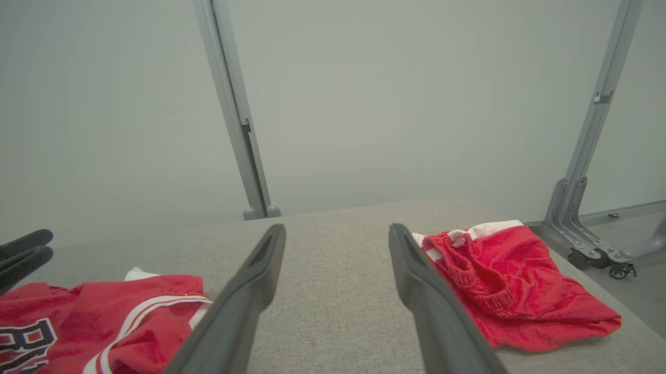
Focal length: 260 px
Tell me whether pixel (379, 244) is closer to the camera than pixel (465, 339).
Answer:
No.
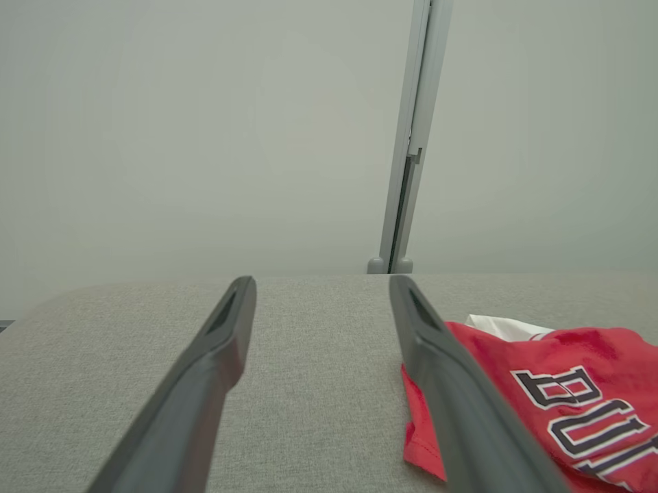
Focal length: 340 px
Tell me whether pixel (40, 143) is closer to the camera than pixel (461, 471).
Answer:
No.
